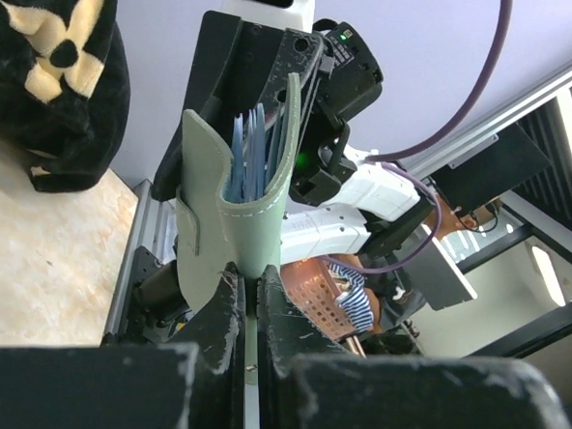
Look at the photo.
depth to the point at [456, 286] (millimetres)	1038
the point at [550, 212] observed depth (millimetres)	4211
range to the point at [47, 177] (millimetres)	456
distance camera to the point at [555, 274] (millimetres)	4120
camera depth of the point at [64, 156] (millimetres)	419
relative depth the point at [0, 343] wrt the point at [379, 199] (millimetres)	-207
